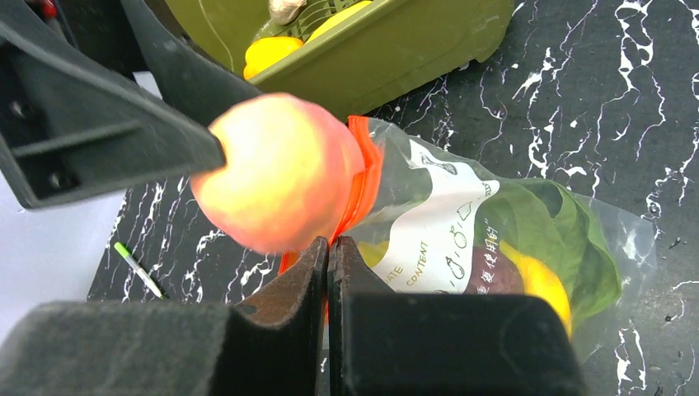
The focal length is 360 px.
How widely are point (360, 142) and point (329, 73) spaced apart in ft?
0.620

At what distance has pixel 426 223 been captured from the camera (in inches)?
6.77

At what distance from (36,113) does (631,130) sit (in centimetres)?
42.2

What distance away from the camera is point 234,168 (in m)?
0.142

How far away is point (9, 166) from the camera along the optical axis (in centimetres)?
13.7

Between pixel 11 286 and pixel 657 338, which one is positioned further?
pixel 11 286

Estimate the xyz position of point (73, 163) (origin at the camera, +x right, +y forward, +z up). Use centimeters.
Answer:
(-11.8, 15.1, 1.6)

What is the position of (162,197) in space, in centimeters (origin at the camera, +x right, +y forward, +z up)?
(-32.4, 61.5, 0.7)

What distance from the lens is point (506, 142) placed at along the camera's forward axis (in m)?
0.369

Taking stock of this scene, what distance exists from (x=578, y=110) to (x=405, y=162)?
262 millimetres

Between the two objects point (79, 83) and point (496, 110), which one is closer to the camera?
point (79, 83)

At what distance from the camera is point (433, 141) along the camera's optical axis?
1.332ft

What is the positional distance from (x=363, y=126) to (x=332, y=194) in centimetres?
4.9

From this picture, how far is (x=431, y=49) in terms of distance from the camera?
13.85 inches

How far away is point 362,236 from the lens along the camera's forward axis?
0.157m

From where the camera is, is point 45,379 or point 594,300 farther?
point 594,300

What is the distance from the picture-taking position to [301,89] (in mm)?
353

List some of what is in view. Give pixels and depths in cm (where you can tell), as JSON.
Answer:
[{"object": "long green leaf", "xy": [544, 223]}, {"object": "red-orange zipper", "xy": [363, 177], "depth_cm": 16.2}, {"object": "zip-top bag", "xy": [445, 223], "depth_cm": 17.7}, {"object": "olive-green tub", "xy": [412, 45], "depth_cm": 33.6}]
